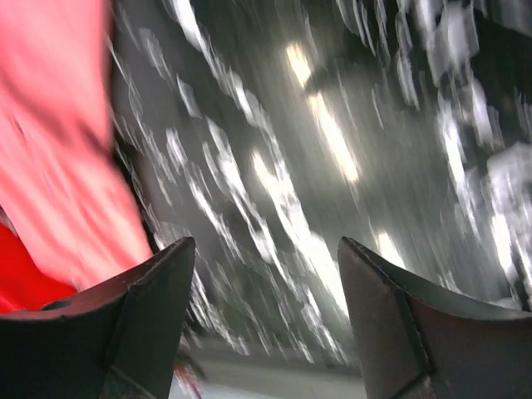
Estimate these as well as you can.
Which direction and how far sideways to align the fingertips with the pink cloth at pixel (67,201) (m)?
left: 0.212 m
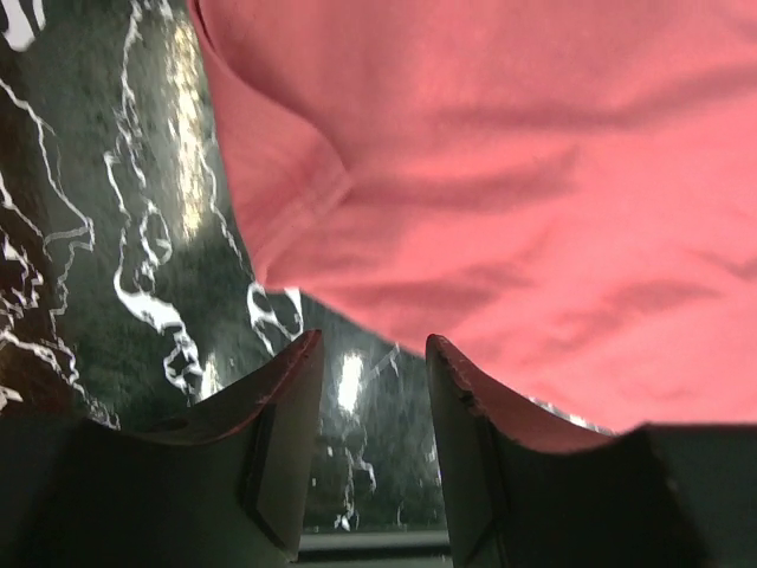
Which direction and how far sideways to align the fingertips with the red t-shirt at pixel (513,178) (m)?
right: 0.053 m
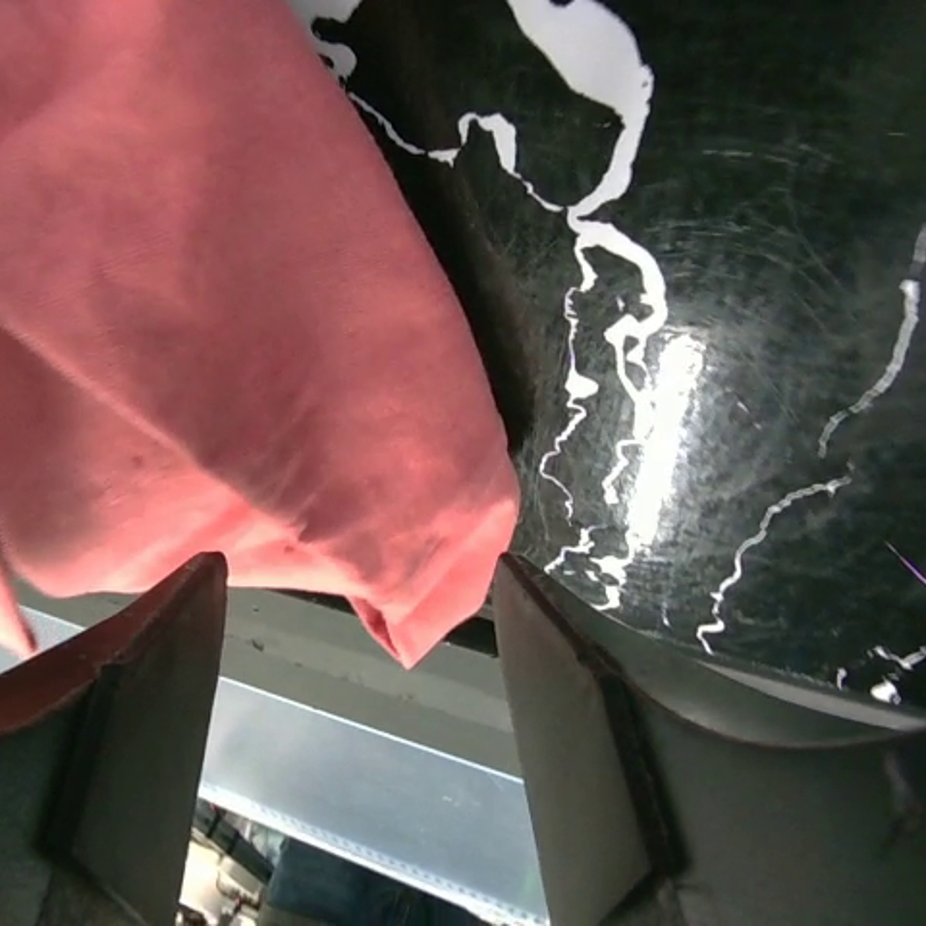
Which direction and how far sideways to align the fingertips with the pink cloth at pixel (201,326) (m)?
left: 0.027 m
